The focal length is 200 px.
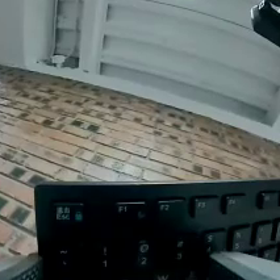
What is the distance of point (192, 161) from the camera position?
784 mm

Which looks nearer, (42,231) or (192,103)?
(42,231)

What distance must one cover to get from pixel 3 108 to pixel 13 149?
0.34 metres

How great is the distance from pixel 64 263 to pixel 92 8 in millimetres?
1591

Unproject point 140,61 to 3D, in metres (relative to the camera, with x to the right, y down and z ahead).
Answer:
(0.002, -0.648, 1.591)

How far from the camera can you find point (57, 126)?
783mm

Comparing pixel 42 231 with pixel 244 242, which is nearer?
pixel 42 231

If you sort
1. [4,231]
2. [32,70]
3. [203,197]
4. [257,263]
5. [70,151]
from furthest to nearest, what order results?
[32,70], [70,151], [4,231], [203,197], [257,263]

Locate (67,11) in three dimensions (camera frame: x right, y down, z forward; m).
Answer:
(-0.587, -1.087, 1.468)

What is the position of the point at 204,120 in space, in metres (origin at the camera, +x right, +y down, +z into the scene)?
(0.383, -0.121, 1.164)

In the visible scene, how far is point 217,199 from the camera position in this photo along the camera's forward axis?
10.2 cm

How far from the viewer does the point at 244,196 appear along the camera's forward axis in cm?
10.6

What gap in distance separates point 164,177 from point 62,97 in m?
0.71

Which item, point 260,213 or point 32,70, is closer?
point 260,213

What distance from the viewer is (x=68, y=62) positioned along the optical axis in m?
1.56

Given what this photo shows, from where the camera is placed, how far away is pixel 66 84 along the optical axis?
1.19 meters

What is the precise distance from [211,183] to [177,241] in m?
0.04

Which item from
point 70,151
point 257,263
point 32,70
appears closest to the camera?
point 257,263

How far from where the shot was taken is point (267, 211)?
10.8 cm

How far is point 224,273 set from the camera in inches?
3.03

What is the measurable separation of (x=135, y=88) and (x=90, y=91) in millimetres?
333

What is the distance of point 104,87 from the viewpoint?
1.26 m

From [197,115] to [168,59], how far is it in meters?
0.59
